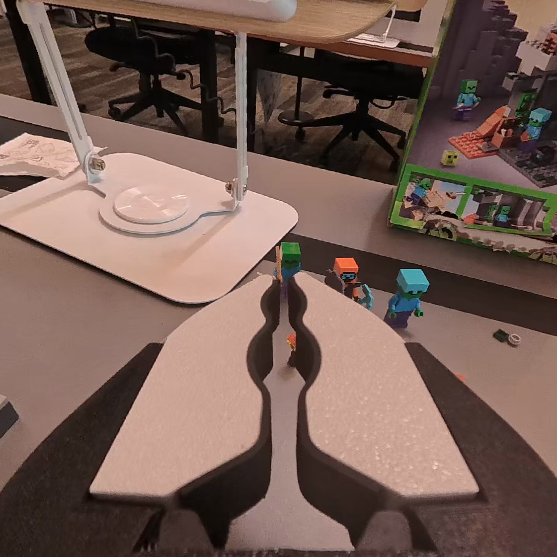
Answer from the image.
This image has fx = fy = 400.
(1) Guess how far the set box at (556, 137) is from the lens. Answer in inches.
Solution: 12.1 in
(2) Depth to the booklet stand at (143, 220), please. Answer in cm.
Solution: 33.1 cm
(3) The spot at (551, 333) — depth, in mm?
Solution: 284 mm
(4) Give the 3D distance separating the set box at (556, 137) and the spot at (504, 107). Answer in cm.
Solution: 4.6 cm
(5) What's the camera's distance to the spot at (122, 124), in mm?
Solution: 519 mm
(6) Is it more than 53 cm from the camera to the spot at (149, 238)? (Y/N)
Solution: N
